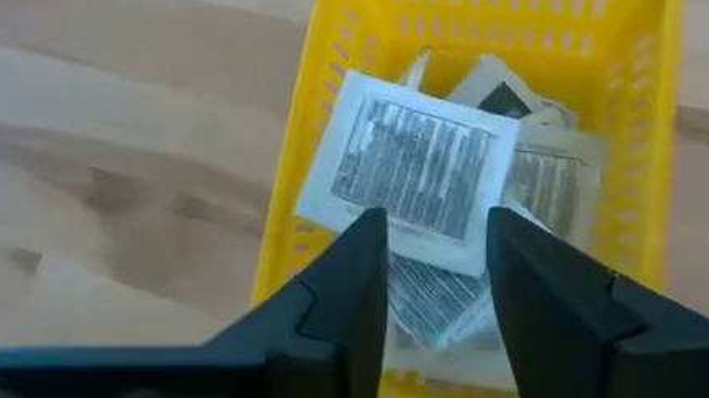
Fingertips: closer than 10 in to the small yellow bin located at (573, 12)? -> Yes.
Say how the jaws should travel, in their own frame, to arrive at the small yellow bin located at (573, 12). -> Right by 2.0 in, then up by 1.3 in, then forward by 3.7 in.
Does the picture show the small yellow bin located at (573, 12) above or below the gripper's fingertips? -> Above.
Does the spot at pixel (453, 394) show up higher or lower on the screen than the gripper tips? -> Lower.
